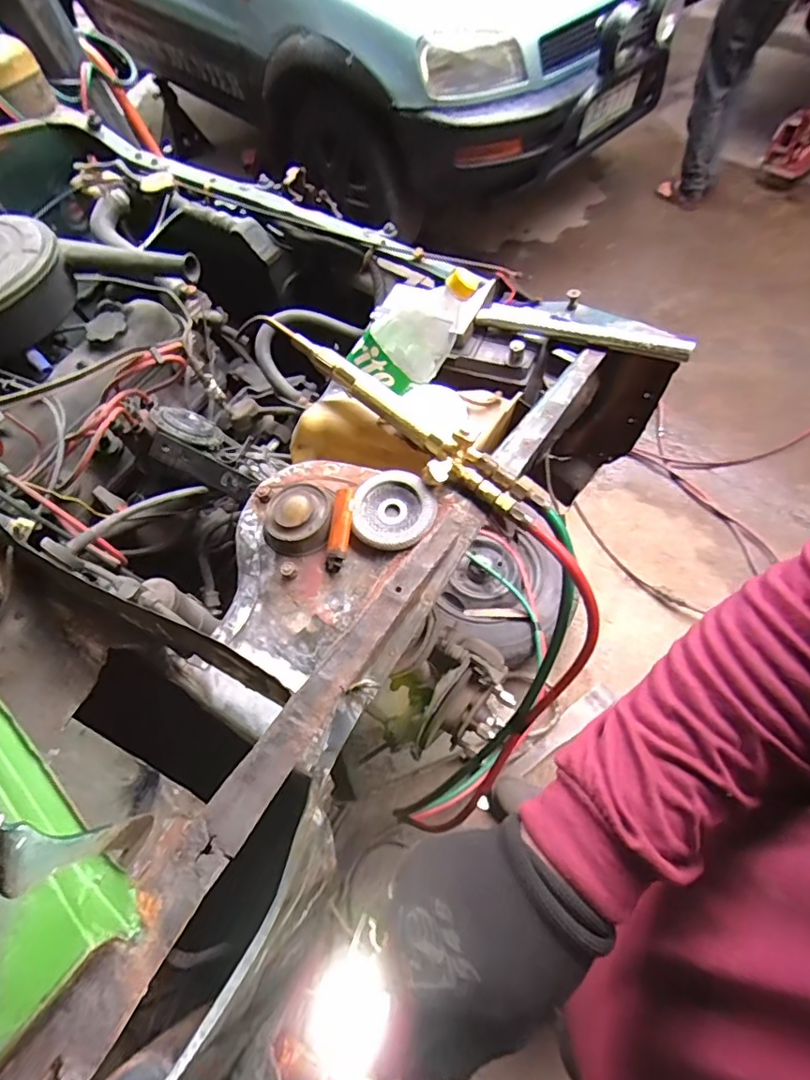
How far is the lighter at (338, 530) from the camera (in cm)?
51.7
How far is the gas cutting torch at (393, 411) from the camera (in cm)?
56.3
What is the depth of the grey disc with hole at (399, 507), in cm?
52.6
